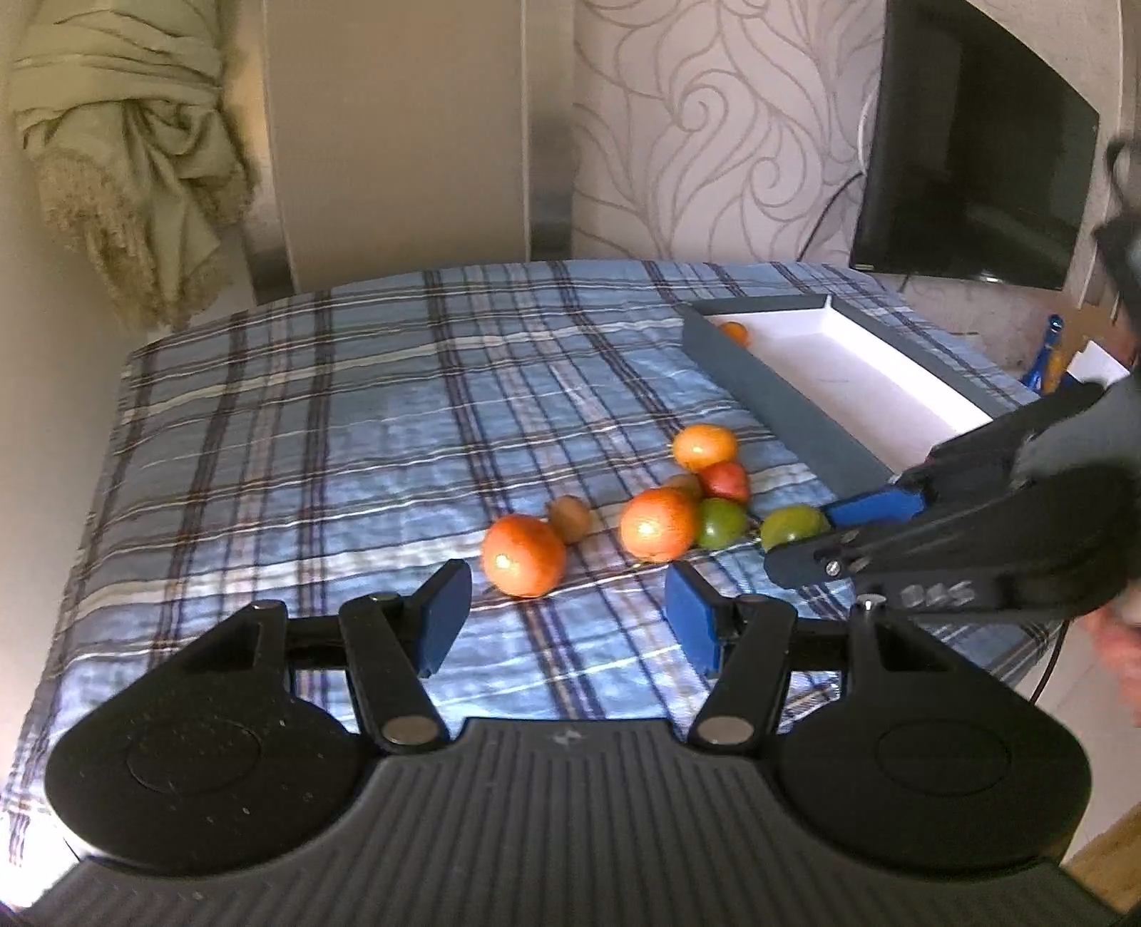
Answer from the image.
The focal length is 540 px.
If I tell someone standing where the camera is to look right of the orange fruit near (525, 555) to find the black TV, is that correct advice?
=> Yes
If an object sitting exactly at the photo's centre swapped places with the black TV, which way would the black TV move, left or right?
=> Left
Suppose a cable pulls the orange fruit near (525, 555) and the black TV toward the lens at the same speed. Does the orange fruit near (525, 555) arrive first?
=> Yes
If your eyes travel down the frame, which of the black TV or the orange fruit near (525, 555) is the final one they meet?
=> The orange fruit
